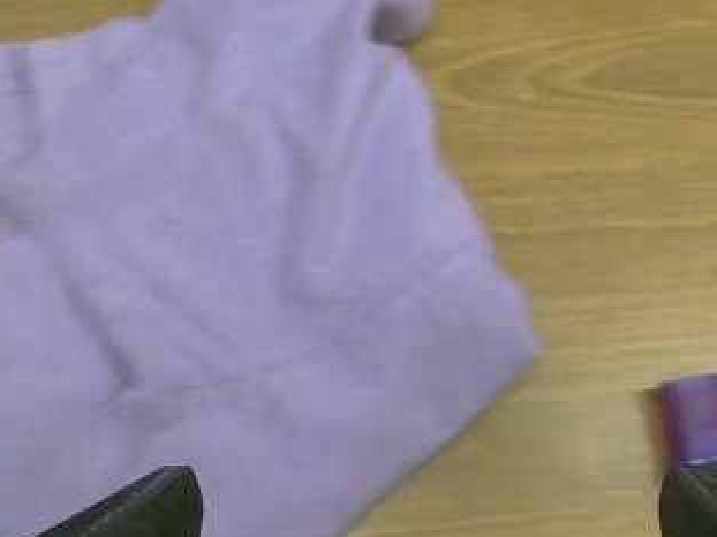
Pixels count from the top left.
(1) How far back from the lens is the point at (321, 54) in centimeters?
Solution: 31.8 centimetres
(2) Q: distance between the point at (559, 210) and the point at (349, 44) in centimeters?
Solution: 10.6 centimetres
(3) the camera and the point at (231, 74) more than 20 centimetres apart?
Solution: yes
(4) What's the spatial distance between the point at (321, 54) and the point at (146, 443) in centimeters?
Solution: 14.1 centimetres
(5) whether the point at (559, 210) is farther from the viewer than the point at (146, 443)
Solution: yes
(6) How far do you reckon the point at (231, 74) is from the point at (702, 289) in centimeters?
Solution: 19.6 centimetres
